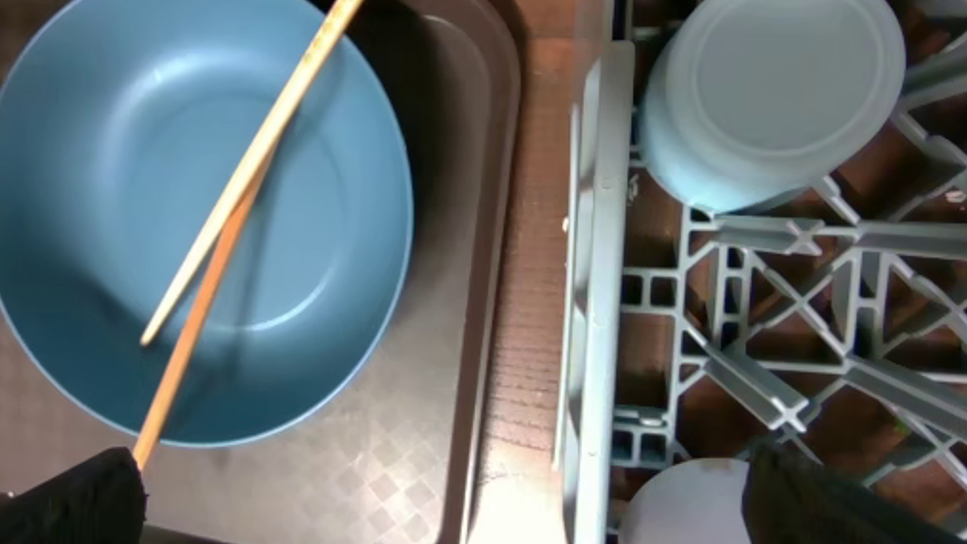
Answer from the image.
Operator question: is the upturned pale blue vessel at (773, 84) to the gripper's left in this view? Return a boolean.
False
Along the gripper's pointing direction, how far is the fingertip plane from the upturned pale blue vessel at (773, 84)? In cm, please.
Approximately 9.5 cm.
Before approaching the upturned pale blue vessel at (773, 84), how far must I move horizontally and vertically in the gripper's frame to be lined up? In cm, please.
8.9 cm to the right / 4.9 cm up.
